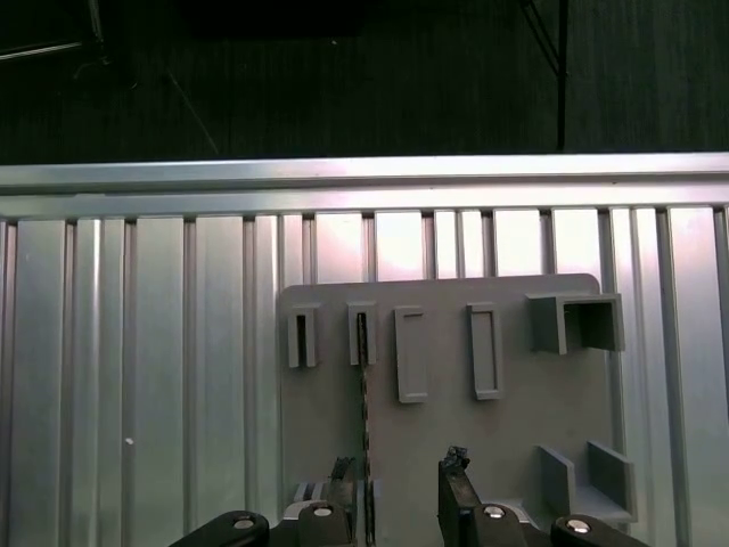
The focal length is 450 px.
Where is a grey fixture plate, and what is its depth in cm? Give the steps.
Position in the image: (459, 376)
Endpoints: (283, 419), (608, 406)
Size in the image = √((608 − 283)² + (419 − 406)²) = 325 px
Actual size ≈ 20.8 cm
Distance from the camera = focal length × actual size / size in the image = 450 × 20.8 / 325 = 28.8 cm
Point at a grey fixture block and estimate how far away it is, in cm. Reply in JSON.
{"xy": [588, 310], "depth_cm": 27.9}
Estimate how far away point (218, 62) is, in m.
1.106
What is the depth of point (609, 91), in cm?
112.0
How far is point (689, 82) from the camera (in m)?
1.127
